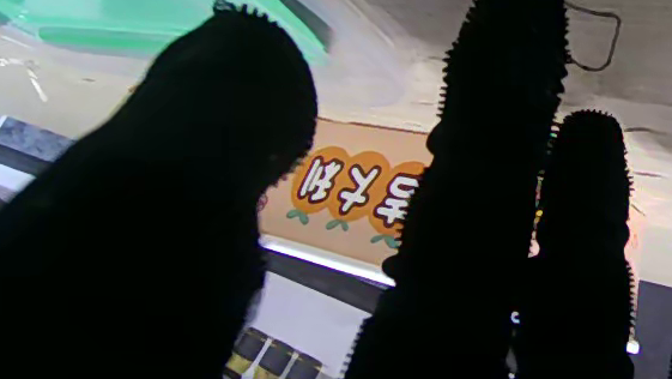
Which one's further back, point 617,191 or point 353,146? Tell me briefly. In this photo, of point 617,191 and point 353,146, the more distant one is point 353,146.
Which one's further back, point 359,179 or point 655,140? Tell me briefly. In this photo, of point 359,179 and point 655,140, the more distant one is point 359,179.
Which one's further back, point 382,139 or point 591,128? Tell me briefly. In this photo, of point 382,139 and point 591,128, the more distant one is point 382,139.
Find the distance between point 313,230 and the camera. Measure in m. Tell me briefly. The z-distance from the camera to point 313,230 is 0.255 meters.
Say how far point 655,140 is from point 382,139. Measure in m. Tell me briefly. The real-world distance between point 655,140 and point 382,139 is approximately 0.117 meters.
